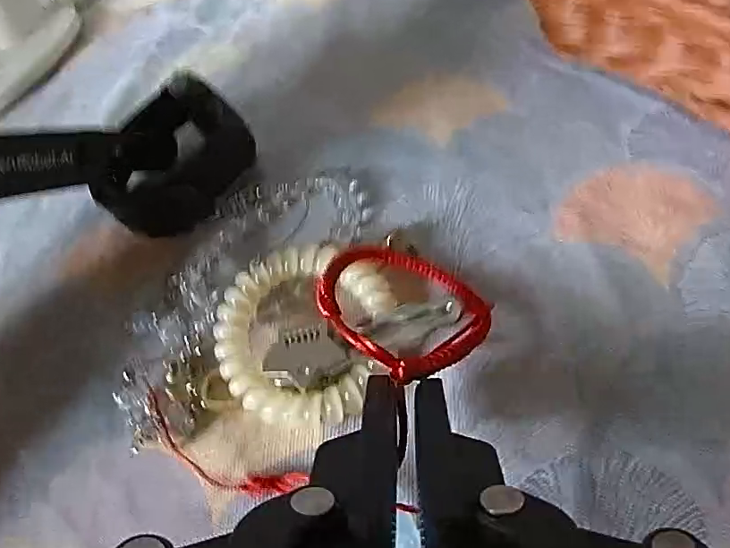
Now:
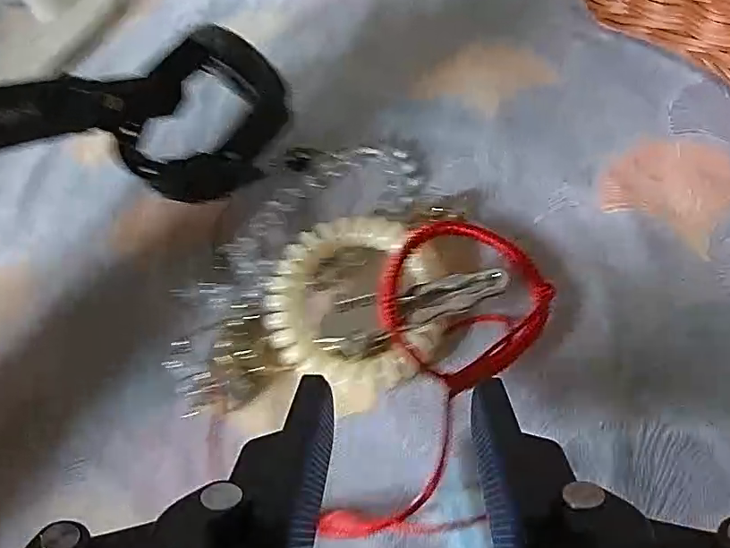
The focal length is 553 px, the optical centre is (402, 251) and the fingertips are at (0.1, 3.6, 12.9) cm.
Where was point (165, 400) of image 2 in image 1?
[111, 434]
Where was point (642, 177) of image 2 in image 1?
[601, 205]
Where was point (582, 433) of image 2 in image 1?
[543, 468]
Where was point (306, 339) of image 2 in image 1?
[252, 372]
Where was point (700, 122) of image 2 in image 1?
[661, 149]
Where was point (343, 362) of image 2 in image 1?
[290, 394]
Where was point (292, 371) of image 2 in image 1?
[238, 404]
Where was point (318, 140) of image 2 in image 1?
[270, 171]
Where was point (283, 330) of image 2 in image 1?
[229, 362]
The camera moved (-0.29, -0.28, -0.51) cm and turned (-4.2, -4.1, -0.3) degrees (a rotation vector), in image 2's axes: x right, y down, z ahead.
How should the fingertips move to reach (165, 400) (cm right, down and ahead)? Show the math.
In image 1: (111, 434)
Lens distortion: too large to triangulate
Estimated depth ≈ 16.3 cm
Right of the camera ≈ -7.7 cm
Down from the camera ≈ 4.9 cm
From the fingertips = (right, down, depth) − fingertips = (-7.7, 4.9, 16.3) − (0.1, 3.6, 12.9) = (-7.8, 1.3, 3.4) cm
Between the fingers? no
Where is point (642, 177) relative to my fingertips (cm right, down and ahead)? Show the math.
In image 1: (601, 205)
Lens distortion: too large to triangulate
Estimated depth ≈ 17.4 cm
Right of the camera ≈ 8.2 cm
Down from the camera ≈ -2.5 cm
From the fingertips = (right, down, depth) − fingertips = (8.2, -2.5, 17.4) − (0.1, 3.6, 12.9) = (8.1, -6.1, 4.5) cm
Between the fingers? no
